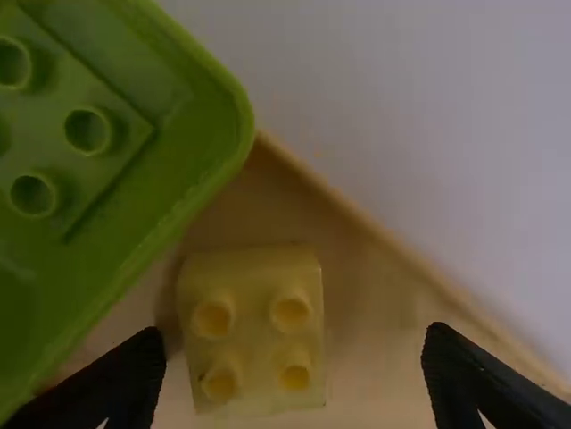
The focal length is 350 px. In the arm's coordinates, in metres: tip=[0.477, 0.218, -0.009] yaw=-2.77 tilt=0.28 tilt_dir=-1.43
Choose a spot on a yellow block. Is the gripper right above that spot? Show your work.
Yellow block: at (254, 332)
Going straight down, the gripper lands at: (294, 344)
Offset right in the picture ~ -0.011 m
Offset up in the picture ~ 0.012 m
Picture right, in the arm's axes = (cos(yaw), sin(yaw)) = (cos(-2.77), sin(-2.77)) = (-0.932, -0.363)
Picture up, in the arm's axes = (-sin(yaw), cos(yaw)) = (0.363, -0.932)
Move = offset right * picture right + offset up * picture up = -0.011 * (-0.932, -0.363) + 0.012 * (0.363, -0.932) = (0.015, -0.007) m
Goal = tip + move = (0.477, 0.218) + (0.015, -0.007) = (0.492, 0.211) m
Length of the move = sqrt(0.015**2 + (-0.007)**2) = 0.017 m
Lined up (within 0.02 m)? 0.017 < 0.02, so yes
